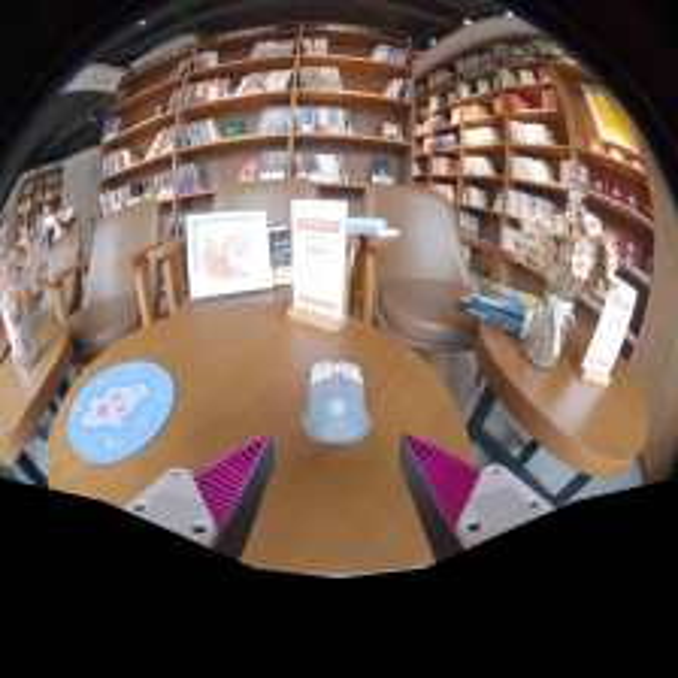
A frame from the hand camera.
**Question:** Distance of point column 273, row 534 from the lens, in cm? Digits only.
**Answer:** 16.7

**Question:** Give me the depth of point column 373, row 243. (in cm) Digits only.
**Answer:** 70.3

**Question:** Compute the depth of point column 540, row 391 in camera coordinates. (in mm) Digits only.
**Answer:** 327

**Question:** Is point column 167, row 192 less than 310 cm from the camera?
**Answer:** Yes

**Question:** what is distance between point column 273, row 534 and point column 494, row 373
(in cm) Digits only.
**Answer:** 40.8

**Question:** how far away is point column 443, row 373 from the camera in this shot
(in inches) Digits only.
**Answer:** 50.3

